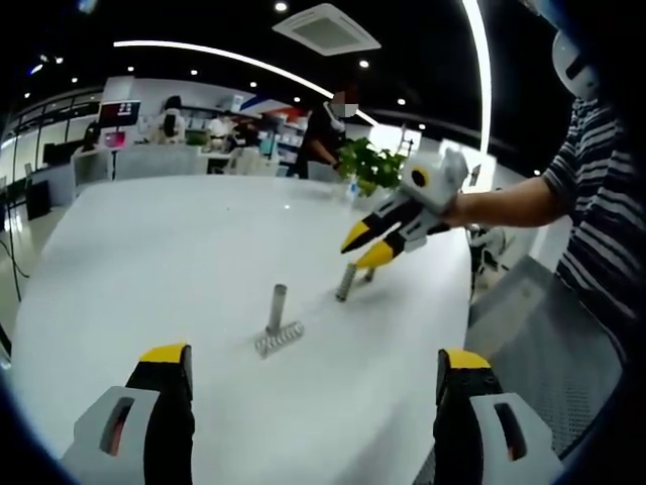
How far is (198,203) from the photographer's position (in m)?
0.53

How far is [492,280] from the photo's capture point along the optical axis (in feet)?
8.55

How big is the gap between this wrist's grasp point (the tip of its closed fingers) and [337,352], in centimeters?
10.1

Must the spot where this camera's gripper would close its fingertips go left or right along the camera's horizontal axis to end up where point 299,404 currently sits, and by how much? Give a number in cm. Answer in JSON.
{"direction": "left", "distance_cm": 2.0}

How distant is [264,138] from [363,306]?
416.2 centimetres

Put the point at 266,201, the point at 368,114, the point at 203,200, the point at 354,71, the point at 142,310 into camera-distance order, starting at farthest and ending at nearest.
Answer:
1. the point at 368,114
2. the point at 354,71
3. the point at 266,201
4. the point at 203,200
5. the point at 142,310

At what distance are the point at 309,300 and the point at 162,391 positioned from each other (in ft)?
0.74

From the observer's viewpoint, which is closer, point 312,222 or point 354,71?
point 312,222

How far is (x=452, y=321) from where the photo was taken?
0.29 m

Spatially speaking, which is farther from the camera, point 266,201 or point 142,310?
point 266,201

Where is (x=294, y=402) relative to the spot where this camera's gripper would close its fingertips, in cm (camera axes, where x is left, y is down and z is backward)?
(2.4, 6.5, -2.6)

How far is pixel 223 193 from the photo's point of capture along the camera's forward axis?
26.93 inches

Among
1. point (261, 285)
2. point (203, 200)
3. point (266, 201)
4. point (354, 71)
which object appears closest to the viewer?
point (261, 285)

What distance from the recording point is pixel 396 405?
151 millimetres

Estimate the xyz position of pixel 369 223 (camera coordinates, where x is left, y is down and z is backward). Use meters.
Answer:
(-0.066, -0.035, -0.274)

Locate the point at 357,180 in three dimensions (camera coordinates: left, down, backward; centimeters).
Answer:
(-16.5, -30.6, -88.8)

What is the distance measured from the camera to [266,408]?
13.0 cm

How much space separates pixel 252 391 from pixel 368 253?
7.66 inches

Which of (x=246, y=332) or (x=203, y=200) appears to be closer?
(x=246, y=332)

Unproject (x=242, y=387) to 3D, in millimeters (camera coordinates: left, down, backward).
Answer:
(63, 112, -141)

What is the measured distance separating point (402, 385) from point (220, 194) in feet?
2.38

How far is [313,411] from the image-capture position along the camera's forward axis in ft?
0.45

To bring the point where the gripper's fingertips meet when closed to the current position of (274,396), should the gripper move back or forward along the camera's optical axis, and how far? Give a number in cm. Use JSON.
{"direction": "forward", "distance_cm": 2.6}

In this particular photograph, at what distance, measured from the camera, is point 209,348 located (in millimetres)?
166

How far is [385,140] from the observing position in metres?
4.57

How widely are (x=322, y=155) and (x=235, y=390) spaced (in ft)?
5.17

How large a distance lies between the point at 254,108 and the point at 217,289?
5249mm
